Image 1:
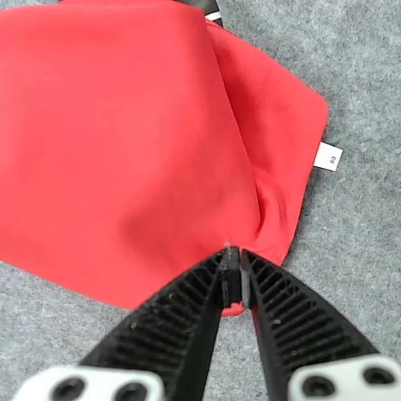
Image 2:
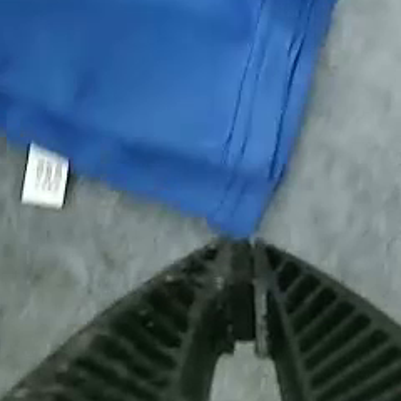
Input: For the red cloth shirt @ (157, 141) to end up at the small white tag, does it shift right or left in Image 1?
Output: right
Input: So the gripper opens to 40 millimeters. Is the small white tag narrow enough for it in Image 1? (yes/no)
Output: Yes
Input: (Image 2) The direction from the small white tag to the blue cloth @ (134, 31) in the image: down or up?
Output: up
